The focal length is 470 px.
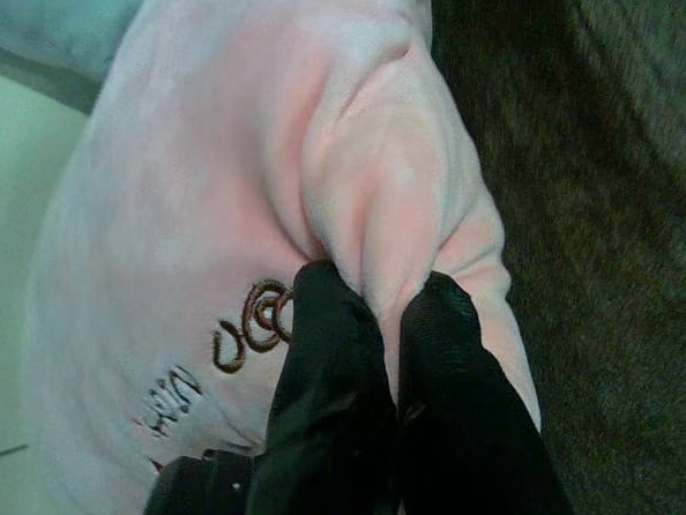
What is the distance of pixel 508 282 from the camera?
11.9 centimetres

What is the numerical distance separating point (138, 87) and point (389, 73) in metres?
0.120

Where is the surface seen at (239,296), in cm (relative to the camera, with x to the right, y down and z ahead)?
(-2.6, 1.0, 12.0)

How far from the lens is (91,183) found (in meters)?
0.196

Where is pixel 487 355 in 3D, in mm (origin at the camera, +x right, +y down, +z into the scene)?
(21, 14, 69)

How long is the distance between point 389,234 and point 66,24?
0.400 m

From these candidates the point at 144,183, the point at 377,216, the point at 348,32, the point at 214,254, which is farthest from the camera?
the point at 144,183

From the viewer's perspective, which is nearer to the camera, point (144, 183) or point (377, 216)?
point (377, 216)

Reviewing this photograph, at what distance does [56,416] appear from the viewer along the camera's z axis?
0.757 ft

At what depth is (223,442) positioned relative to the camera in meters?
0.140

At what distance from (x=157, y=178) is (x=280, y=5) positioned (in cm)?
6.5

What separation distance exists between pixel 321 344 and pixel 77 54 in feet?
1.317

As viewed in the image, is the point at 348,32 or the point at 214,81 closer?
the point at 348,32

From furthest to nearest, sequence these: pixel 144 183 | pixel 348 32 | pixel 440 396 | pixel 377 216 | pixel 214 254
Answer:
pixel 144 183, pixel 214 254, pixel 348 32, pixel 377 216, pixel 440 396

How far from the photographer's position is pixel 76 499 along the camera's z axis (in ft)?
0.791

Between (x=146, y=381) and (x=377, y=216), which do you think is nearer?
(x=377, y=216)

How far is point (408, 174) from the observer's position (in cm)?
8.7

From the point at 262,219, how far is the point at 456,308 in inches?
2.15

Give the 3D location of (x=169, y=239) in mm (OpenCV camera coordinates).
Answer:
(-51, -5, 138)

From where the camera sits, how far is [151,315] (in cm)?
14.6

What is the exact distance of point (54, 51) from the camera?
37.2 cm

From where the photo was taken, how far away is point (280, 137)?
103 mm

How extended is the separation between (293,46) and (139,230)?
0.267 feet
